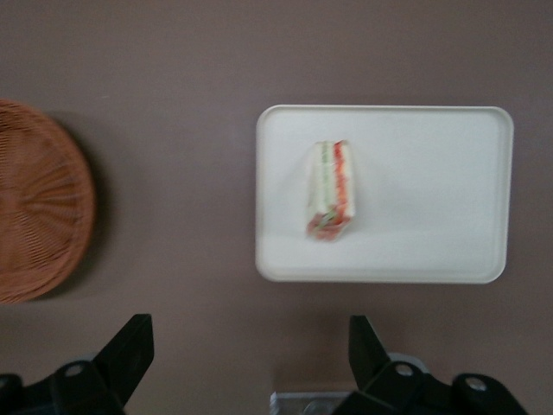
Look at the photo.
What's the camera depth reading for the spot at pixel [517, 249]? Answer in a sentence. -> That's 51.0 centimetres.
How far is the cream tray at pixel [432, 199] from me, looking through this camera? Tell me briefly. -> 50.8 centimetres, roughly.
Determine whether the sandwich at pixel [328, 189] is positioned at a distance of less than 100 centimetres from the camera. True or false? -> true
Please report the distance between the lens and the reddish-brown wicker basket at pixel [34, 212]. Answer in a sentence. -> I'd estimate 51.3 centimetres.
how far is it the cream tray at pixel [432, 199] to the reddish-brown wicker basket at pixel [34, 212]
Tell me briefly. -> About 61.0 centimetres.
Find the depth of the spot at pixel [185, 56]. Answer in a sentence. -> Its depth is about 50.7 centimetres.
